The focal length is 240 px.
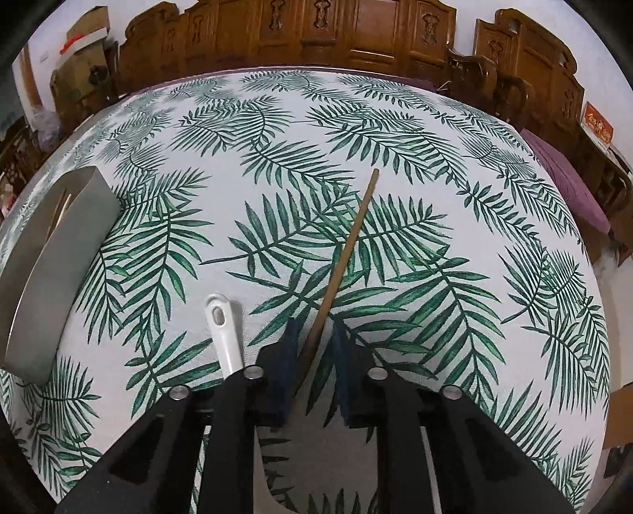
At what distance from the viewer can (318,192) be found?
0.19 m

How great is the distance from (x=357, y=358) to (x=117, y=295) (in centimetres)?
17.2

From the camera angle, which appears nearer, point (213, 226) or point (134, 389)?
point (134, 389)

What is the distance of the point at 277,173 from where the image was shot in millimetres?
201

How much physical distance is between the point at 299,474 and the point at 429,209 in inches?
8.05

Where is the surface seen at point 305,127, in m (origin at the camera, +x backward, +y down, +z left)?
(-0.250, -0.161, 0.011)

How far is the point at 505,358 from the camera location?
11.7 cm

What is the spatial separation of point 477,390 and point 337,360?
0.321 feet

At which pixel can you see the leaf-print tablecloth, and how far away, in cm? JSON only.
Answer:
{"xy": [396, 198], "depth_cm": 18.7}

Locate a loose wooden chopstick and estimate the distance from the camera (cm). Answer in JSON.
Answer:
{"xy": [348, 253], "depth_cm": 15.8}

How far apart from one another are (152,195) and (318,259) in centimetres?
17.9

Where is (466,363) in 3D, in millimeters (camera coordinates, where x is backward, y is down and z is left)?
(-118, 58, -91)

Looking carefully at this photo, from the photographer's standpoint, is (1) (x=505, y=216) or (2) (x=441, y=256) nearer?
(2) (x=441, y=256)

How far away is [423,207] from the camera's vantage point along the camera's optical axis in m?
0.18

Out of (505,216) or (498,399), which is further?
(505,216)

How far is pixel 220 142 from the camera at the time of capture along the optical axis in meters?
0.24

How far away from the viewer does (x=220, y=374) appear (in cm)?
11.7

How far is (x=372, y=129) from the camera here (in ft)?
0.82

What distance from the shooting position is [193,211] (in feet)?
0.59
